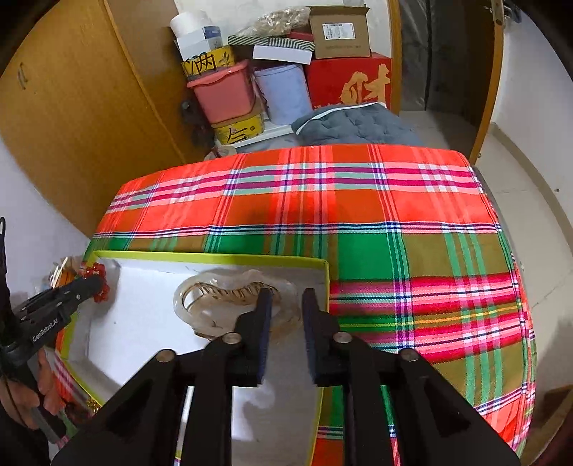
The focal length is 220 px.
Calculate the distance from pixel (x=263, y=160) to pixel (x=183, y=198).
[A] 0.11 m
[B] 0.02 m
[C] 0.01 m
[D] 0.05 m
[A]
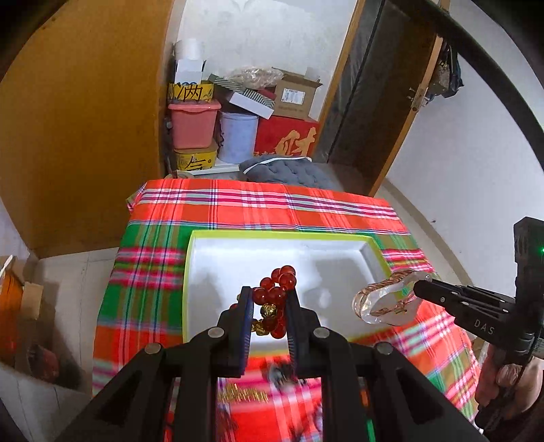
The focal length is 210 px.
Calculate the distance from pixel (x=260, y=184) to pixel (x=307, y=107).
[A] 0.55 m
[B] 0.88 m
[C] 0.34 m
[B]
